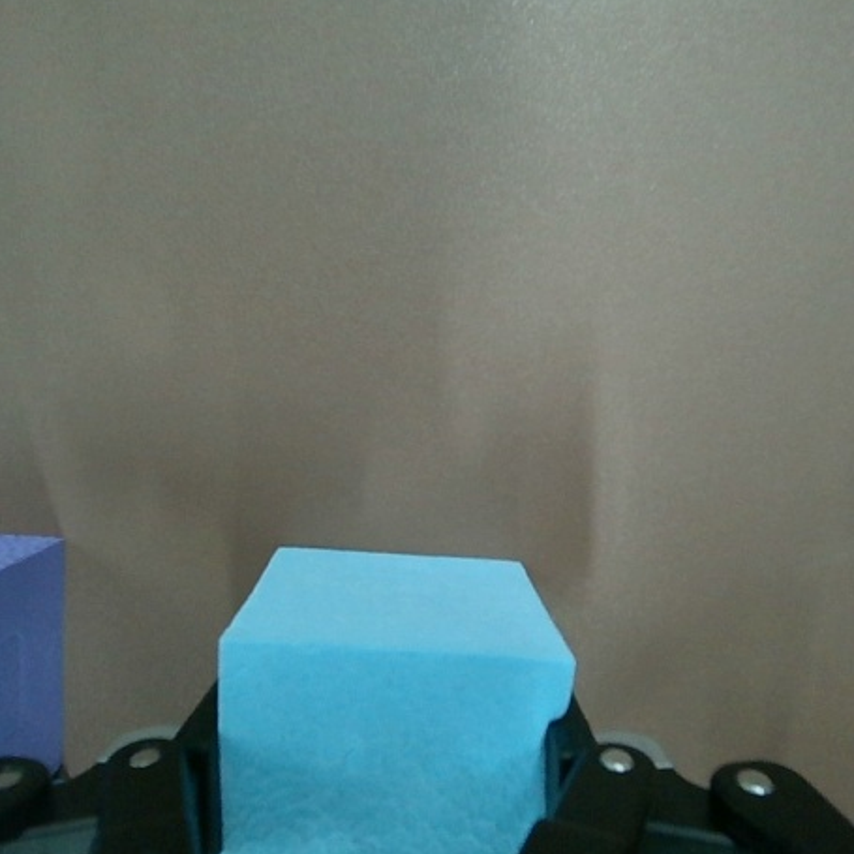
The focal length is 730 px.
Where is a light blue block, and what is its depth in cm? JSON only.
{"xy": [395, 686], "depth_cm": 11.7}
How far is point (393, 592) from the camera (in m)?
0.146
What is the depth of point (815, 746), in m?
0.189
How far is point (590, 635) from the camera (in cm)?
18.4
